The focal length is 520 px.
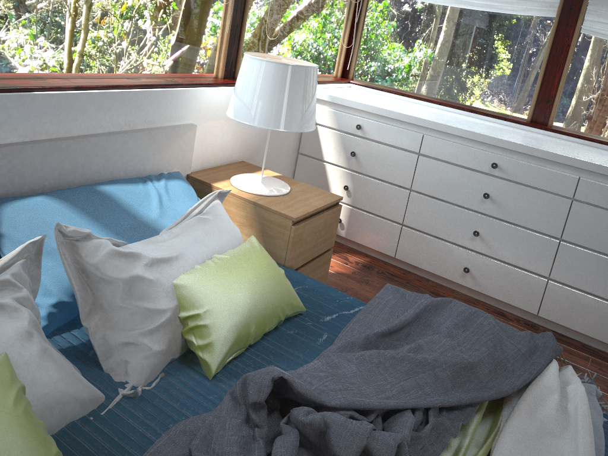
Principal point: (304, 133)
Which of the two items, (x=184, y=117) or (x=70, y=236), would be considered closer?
(x=70, y=236)

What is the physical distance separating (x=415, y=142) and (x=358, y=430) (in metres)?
1.96

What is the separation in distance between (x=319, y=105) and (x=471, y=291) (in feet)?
4.43

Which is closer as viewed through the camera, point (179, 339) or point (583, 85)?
point (179, 339)

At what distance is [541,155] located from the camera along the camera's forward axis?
2.53 m

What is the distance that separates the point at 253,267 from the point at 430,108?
1.99 meters

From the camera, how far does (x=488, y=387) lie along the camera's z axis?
4.60 feet

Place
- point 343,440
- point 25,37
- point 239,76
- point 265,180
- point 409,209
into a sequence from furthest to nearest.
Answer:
point 409,209, point 265,180, point 239,76, point 25,37, point 343,440

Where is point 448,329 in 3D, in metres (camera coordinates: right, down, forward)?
(0.45, 0.61, 1.62)

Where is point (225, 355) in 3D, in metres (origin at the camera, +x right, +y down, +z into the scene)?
(-0.22, 0.61, 1.42)

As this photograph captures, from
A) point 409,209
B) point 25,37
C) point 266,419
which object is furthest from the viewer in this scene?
point 409,209

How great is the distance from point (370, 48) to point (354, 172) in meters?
1.07

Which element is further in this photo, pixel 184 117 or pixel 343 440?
pixel 184 117

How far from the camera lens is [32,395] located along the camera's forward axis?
1.12m

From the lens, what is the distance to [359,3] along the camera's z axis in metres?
3.71

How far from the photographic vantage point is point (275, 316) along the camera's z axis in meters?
1.61

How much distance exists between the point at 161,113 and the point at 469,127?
1629 millimetres

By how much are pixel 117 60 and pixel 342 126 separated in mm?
1413

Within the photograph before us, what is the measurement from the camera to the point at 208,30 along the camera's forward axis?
2487mm

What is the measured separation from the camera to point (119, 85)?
6.49 ft

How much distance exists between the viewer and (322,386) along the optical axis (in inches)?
48.0

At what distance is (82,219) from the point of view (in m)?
1.66

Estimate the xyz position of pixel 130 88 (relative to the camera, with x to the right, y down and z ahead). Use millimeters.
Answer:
(-677, -177, 2026)
